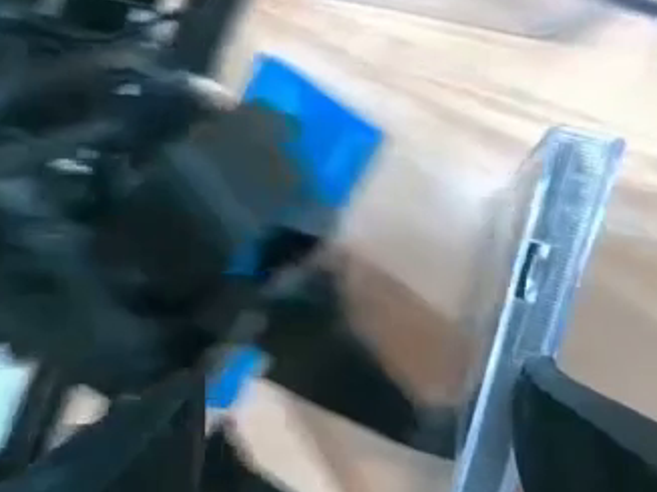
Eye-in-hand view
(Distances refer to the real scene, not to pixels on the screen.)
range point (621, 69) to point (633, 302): 8cm
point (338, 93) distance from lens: 34cm
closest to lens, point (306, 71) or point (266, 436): point (266, 436)
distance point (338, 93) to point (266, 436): 18cm
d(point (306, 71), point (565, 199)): 27cm
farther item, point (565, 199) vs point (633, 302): point (633, 302)
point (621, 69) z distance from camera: 21cm
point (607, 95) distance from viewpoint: 21cm
